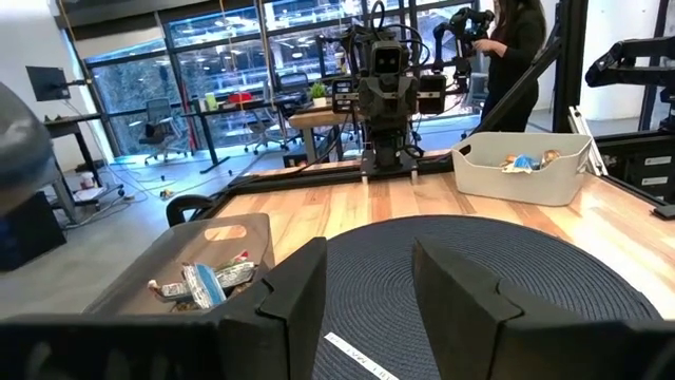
In camera coordinates, pixel (265,291) has a depth of 69 mm.
The distance of pixel (550,224) from pixel (307,147) is about 1718 mm.
Pixel (550,224) lies at roughly 472 mm from the camera.
Relative to the camera, pixel (127,338) sits at a depth of 35 mm.
Relative to the camera, pixel (197,307) sits at a depth of 371 mm.
In the depth comparison of pixel (49,69) and pixel (307,147), the closer one is pixel (307,147).
Pixel (287,20) is at a depth of 4035 mm.
